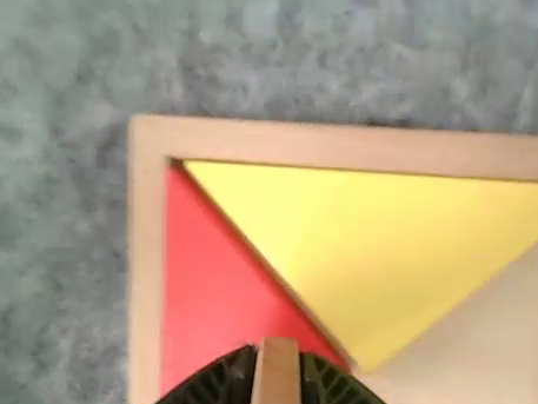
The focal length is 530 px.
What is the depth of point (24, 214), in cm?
14.8
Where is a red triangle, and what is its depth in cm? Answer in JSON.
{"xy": [226, 304], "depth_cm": 13.5}
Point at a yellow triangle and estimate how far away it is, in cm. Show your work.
Pixel: (378, 251)
Edge pixels: (380, 361), (392, 175)
Size in the image = sqrt((392 - 380)^2 + (361 - 175)^2) = 186 px
Physical size ≈ 4.5 cm
Distance from the camera = focal length * physical size / size in the image = 530 * 4.5 / 186 = 12.8 cm
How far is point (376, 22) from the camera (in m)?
0.127
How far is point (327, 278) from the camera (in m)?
0.131
